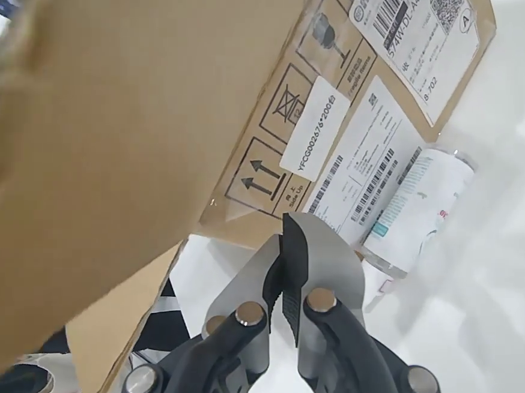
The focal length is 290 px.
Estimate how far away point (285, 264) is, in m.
0.108
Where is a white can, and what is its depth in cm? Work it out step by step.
Location: (440, 174)
Edge pixels: (377, 269), (455, 150)
Size in pixels = √((455 − 377)² + (269 − 150)²) = 142 px
Physical size ≈ 10.4 cm
Distance = focal length × physical size / size in pixels = 290 × 10.4 / 142 = 21.2 cm
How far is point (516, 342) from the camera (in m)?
0.175
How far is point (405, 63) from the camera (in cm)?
18.4
